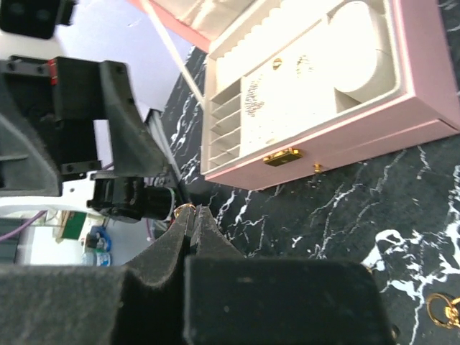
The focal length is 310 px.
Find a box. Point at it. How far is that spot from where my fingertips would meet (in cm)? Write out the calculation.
Where the fingertips would meet: pixel (194, 212), depth ≈ 14.9 cm
Box: pixel (330, 86), depth ≈ 23.3 cm
Ahead = object depth - fingertip depth = 23.3 - 14.9 = 8.4 cm
Right of the fingertips ≈ 9.7 cm
Down from the fingertips ≈ -8.5 cm
Distance = √(ahead² + right² + down²) = √(8.4² + 9.7² + (-8.5)²) = 15.4 cm
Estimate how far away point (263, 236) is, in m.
0.38
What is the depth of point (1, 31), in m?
0.23
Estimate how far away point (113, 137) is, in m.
0.27
